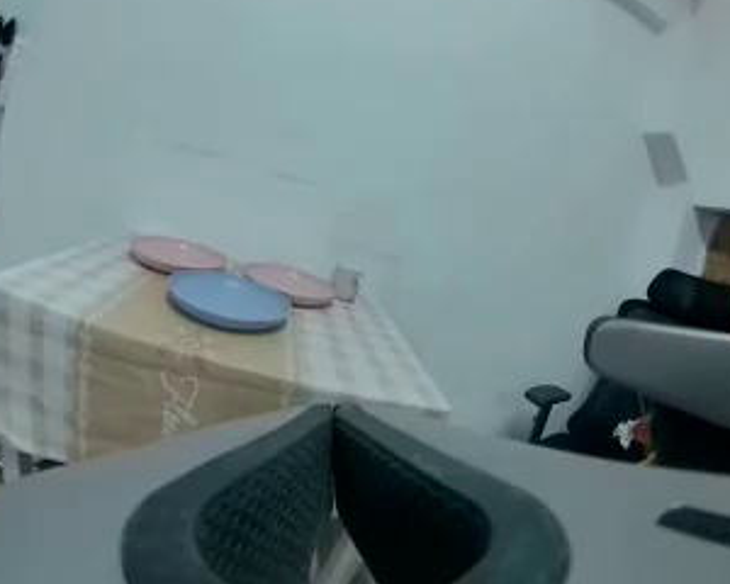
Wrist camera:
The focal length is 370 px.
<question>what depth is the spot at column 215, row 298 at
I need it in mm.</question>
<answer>I'd estimate 694 millimetres.</answer>
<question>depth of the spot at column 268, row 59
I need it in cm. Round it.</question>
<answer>Around 89 centimetres.</answer>
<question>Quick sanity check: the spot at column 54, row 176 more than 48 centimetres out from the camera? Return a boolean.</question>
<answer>True</answer>
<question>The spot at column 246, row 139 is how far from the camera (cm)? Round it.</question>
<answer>Roughly 95 centimetres from the viewpoint.</answer>
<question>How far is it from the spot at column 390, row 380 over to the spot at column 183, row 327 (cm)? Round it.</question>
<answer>It comes to 36 centimetres.</answer>
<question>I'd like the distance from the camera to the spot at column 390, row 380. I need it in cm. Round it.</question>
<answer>64 centimetres from the camera.</answer>
